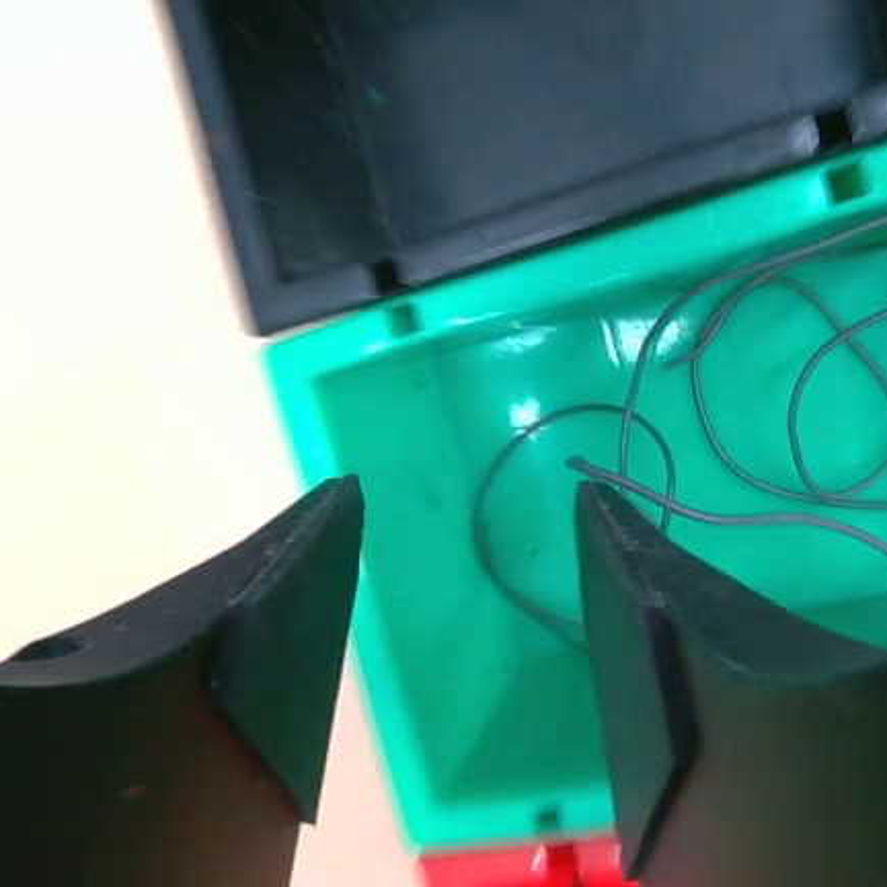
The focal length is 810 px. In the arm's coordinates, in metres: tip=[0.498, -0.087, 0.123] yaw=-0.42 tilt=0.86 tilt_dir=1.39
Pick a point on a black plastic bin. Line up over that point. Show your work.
Black plastic bin: at (442, 87)
Going straight down, the gripper lands at: (566, 439)
Gap right in the picture ≈ -0.037 m
Gap up in the picture ≈ 0.107 m
Picture right, in the arm's axes = (cos(yaw), sin(yaw)) = (cos(-0.42), sin(-0.42)) = (0.913, -0.408)
Picture up, in the arm's axes = (-sin(yaw), cos(yaw)) = (0.408, 0.913)
Move = gap right × picture right + gap up × picture up = -0.037 × (0.913, -0.408) + 0.107 × (0.408, 0.913) = (0.010, 0.113) m
Target = tip + move = (0.498, -0.087) + (0.010, 0.113) = (0.508, 0.026) m
Distance to move = √(0.010² + 0.113²) = 0.113 m
Lined up before the move (within 0.02 m)? 0.113 ≥ 0.02, so no
